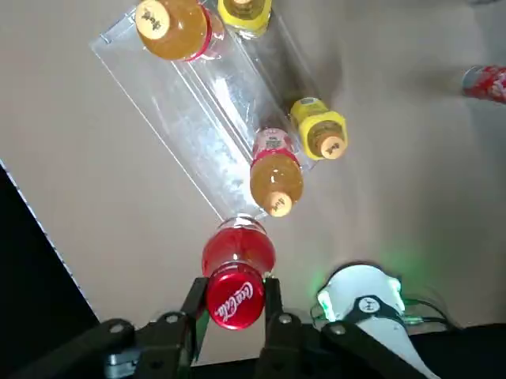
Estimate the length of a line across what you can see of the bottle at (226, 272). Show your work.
True size ≈ 3.9 cm
Edges: (202, 272), (269, 272)
Apparent size = 269 − 202 = 67 px
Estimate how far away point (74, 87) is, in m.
0.560
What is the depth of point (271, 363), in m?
0.078
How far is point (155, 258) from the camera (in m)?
0.716
